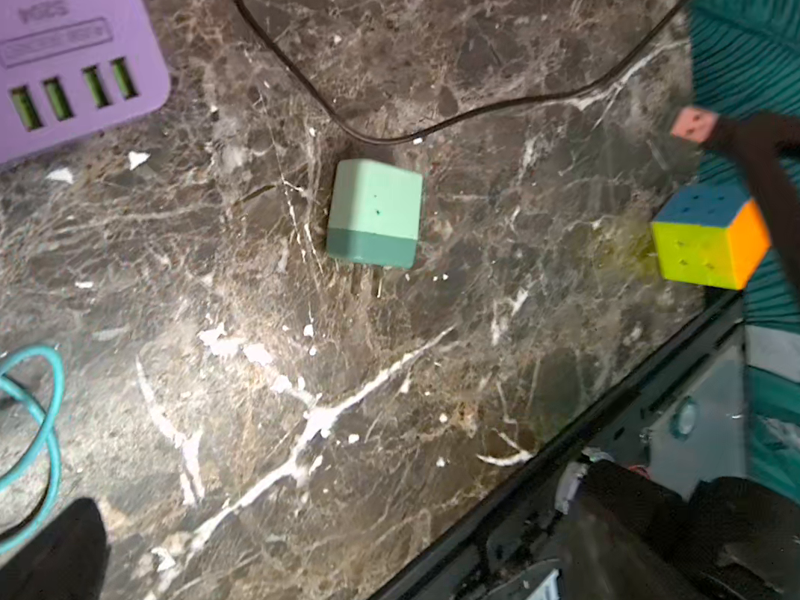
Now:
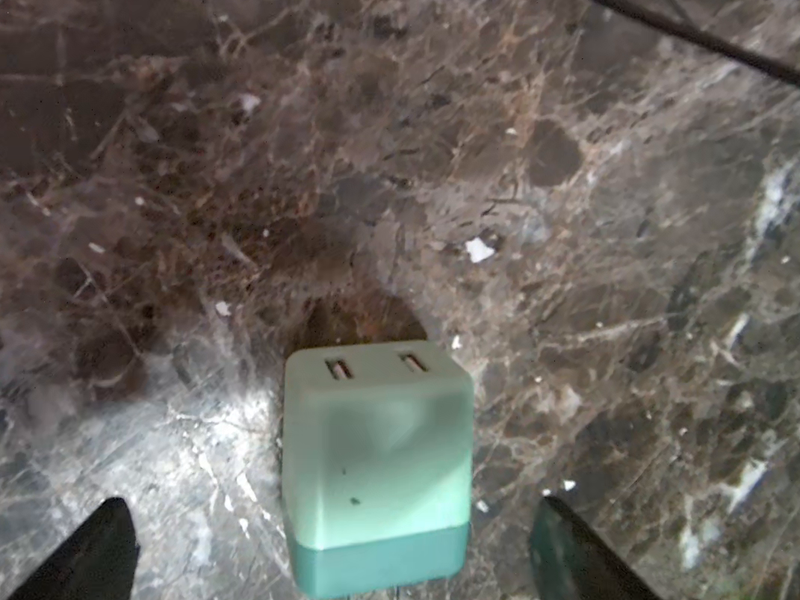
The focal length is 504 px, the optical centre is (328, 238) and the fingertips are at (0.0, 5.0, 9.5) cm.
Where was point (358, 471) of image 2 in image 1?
[380, 198]
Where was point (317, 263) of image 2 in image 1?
[353, 122]
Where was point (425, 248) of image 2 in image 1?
[396, 130]
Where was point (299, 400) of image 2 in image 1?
[356, 164]
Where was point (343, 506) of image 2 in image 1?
[373, 213]
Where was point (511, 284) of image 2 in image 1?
[428, 159]
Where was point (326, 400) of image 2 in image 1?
[369, 163]
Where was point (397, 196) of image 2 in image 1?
[387, 101]
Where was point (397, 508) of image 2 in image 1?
[392, 223]
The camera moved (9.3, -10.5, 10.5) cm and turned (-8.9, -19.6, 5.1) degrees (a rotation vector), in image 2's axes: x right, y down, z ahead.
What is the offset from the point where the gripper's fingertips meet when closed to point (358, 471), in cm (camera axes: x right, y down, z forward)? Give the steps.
Same point in image 1: (380, 198)
Lens distortion: small
With the camera's turn undone = (380, 198) rotated by (8.9, 19.6, -5.1) degrees = (564, 95)
Disparity in y = 95 - 471 = -376 px
Pixels from centre = 95 - 238 = -143 px
Depth = (focal length * move down - pixels from centre * move ahead) / disparity = (504 * (-10.5) - (-143) * 10.5) / (-376) = (-5292 - (-1501.5)) / (-376) = -3790.5 / (-376) = 10.1 cm
Right of the camera: about 0.6 cm
Down from the camera: about 4.4 cm
Offset = (right, down, depth) - fingertips = (0.6, 4.4, 10.1) - (0.0, 5.0, 9.5) = (0.6, -0.6, 0.6) cm
Between the fingers? maybe
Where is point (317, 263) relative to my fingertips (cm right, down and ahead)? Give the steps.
Same point in image 1: (353, 122)
Lens distortion: small
With the camera's turn undone = (353, 122) rotated by (8.9, 19.6, -5.1) degrees = (526, 12)
Disparity in y = 12 - 263 = -251 px
Pixels from centre = 12 - 238 = -226 px
Depth = (focal length * move down - pixels from centre * move ahead) / disparity = (504 * (-10.5) - (-226) * 10.5) / (-251) = (-5292 - (-2373)) / (-251) = -2919 / (-251) = 11.6 cm
Right of the camera = (x - centre x) * depth / focal length = (317 - 328) * 11.6 / 504 = -0.3 cm
Down from the camera = (y - centre y) * depth / focal length = (263 - 238) * 11.6 / 504 = 0.6 cm
Offset = (right, down, depth) - fingertips = (-0.3, 0.6, 11.6) - (0.0, 5.0, 9.5) = (-0.3, -4.4, 2.1) cm
Between the fingers? no
